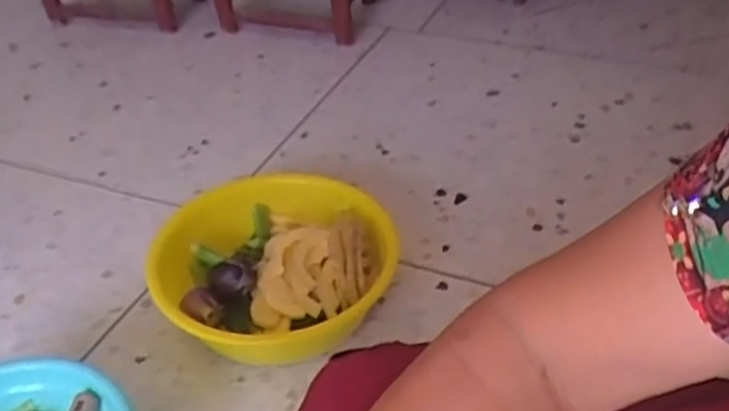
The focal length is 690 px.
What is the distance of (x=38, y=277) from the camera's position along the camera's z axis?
1191 millimetres

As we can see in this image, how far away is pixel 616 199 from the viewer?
4.219 ft

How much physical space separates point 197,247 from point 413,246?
34.9 centimetres

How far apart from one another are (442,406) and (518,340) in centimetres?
4.9

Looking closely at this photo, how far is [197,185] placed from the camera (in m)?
1.372

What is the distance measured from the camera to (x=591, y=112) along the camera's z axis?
1.461m

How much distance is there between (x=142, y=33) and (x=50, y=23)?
292 millimetres

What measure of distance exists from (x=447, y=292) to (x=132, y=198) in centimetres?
67.8

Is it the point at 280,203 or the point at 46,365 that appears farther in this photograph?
the point at 280,203

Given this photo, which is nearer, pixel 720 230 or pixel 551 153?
pixel 720 230

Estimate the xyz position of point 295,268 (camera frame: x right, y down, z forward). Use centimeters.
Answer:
(-10.1, 9.1, 101.0)

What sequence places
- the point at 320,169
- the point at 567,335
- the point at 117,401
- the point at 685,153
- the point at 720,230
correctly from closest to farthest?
the point at 720,230 < the point at 567,335 < the point at 117,401 < the point at 685,153 < the point at 320,169

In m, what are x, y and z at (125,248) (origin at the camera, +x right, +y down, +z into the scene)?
(-0.426, 0.077, 1.235)

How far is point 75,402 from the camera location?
830 mm

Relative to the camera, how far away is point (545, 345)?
12.94 inches

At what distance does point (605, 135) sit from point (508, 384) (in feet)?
3.782

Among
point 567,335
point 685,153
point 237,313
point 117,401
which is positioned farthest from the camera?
point 685,153

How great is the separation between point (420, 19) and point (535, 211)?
80.0 cm

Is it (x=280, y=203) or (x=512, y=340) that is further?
(x=280, y=203)

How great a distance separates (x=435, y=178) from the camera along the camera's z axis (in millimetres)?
1296

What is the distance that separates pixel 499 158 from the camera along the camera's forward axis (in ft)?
4.388

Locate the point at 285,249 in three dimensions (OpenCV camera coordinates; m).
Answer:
(-0.116, 0.065, 1.019)

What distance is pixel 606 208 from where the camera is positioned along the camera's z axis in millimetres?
1271
